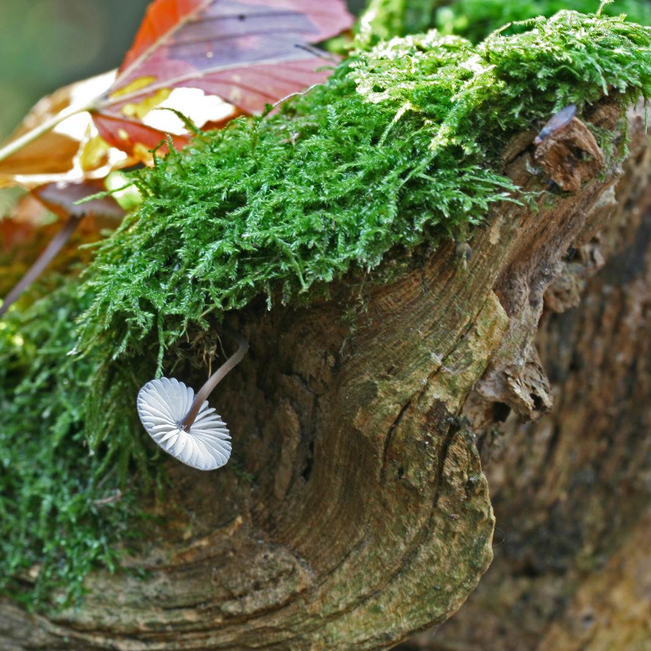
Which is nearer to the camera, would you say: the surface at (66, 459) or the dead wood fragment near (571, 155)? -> the dead wood fragment near (571, 155)
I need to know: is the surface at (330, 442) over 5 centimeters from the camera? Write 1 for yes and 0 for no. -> 1
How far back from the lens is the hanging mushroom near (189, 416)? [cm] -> 9.5 centimeters
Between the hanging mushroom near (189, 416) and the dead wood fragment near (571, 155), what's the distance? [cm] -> 6.7 centimeters
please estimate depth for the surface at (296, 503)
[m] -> 0.114 meters
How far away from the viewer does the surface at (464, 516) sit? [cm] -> 9.9 centimeters
